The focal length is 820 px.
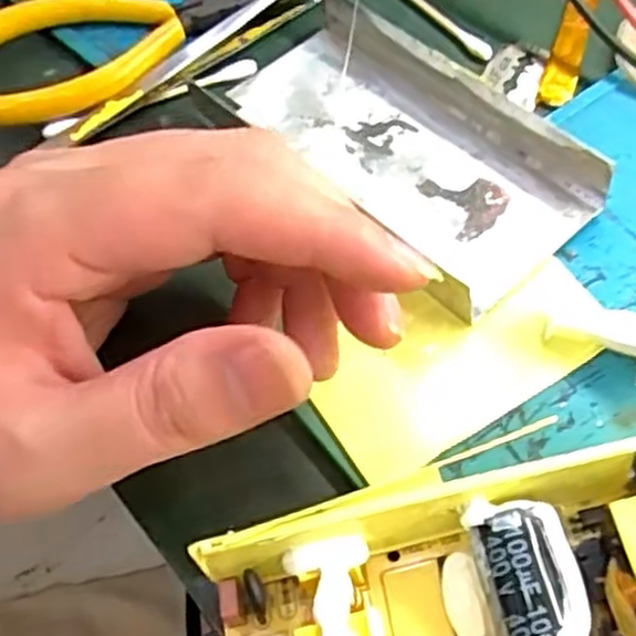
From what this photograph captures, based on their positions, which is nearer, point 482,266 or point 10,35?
point 482,266

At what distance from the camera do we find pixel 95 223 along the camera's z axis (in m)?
0.162

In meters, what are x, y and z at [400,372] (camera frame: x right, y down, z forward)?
(0.022, 0.015, 0.217)

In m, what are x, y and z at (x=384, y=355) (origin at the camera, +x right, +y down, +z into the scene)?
(0.018, 0.010, 0.218)

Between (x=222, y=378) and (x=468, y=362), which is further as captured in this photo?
(x=468, y=362)

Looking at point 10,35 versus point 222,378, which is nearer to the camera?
point 222,378

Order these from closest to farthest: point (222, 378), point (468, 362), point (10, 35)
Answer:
point (222, 378)
point (468, 362)
point (10, 35)

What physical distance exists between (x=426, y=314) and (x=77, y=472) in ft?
0.326

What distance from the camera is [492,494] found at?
0.582 ft

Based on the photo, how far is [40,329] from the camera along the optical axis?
0.173 metres

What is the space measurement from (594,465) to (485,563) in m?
0.032

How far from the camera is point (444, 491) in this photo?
0.579ft

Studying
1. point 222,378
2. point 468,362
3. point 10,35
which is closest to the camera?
point 222,378

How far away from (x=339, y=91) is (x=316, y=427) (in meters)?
0.125

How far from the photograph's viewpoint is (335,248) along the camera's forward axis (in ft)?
0.534

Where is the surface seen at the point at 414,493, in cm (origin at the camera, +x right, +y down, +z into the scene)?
(2.1, 3.8, 17.6)

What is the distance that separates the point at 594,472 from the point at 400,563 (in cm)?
5.0

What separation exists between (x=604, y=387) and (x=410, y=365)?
52mm

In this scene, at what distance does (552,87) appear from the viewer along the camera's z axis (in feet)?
0.881

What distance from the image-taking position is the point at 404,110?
26.8 cm

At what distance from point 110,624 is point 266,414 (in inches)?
10.81

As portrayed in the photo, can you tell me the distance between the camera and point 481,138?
10.12 inches

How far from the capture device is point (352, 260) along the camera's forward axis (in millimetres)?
164
